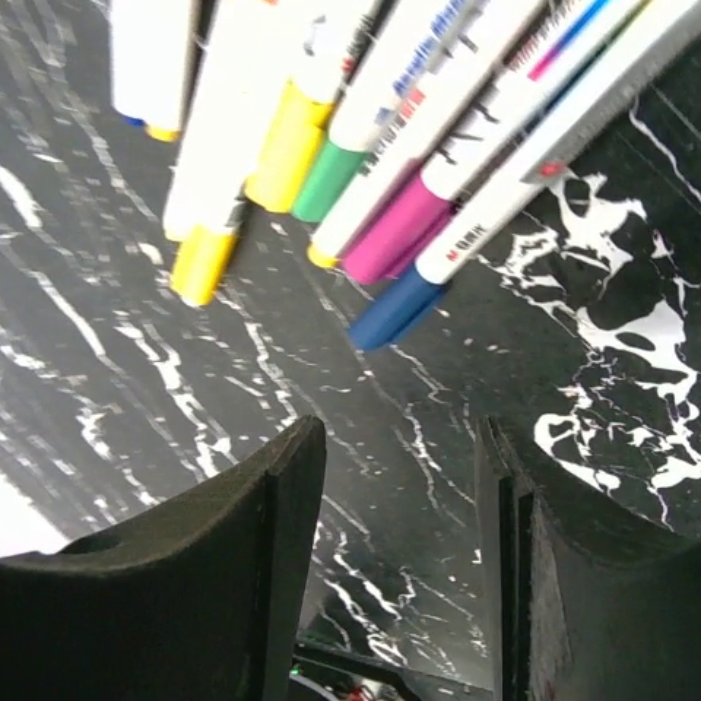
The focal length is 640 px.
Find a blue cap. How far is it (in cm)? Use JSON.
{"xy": [412, 295], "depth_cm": 17.8}
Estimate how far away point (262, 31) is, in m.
0.15
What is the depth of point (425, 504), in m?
0.27
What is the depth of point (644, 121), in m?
0.13
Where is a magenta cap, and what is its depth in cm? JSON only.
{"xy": [395, 237], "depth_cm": 16.5}
